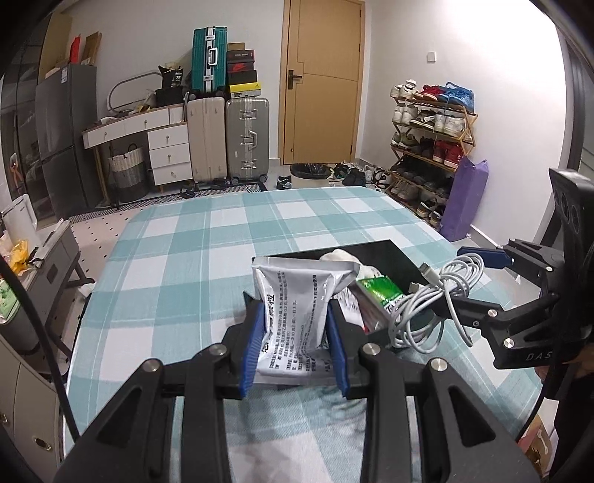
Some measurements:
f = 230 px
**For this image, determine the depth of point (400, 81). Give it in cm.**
154.2 centimeters from the camera.

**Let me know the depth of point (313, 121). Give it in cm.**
Point (313, 121) sits about 214.4 centimeters away.

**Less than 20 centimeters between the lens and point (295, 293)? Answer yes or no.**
Yes.

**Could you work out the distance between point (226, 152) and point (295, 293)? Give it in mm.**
About 1844 millimeters.

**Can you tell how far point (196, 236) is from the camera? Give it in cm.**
Depth: 39.6 centimeters.

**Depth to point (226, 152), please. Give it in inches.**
Approximately 66.5 inches.

